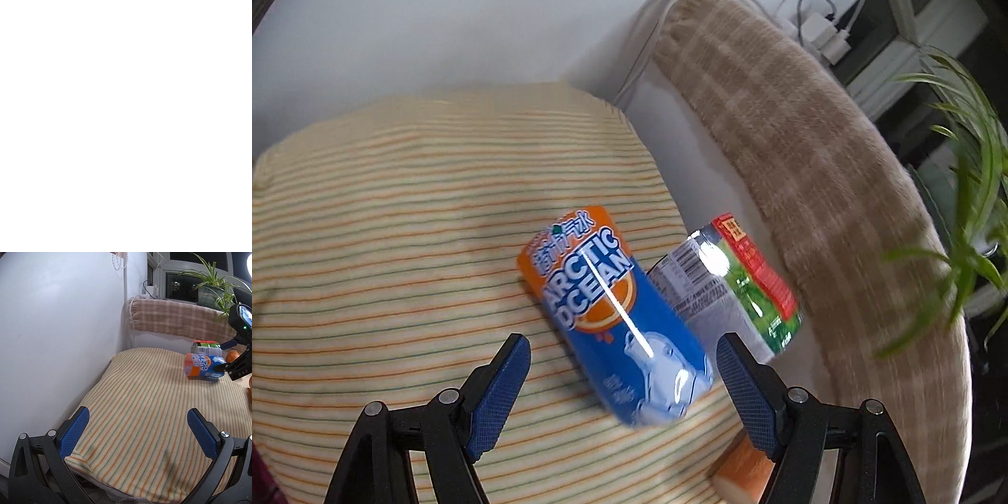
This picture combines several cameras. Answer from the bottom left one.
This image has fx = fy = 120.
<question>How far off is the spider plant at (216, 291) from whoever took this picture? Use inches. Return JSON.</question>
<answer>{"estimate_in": 11.5}</answer>
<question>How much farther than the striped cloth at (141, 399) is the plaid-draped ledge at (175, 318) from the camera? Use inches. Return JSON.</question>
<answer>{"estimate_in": 4.9}</answer>
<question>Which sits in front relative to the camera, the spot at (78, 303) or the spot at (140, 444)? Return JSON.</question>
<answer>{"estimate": "spot at (140, 444)"}</answer>
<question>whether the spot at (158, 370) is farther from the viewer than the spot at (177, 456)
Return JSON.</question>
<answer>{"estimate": true}</answer>
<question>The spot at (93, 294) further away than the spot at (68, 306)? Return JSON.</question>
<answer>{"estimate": true}</answer>
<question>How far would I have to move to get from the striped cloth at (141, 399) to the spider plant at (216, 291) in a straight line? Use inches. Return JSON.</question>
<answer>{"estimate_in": 21.4}</answer>
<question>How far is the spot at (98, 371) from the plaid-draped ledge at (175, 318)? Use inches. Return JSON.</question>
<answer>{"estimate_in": 13.2}</answer>
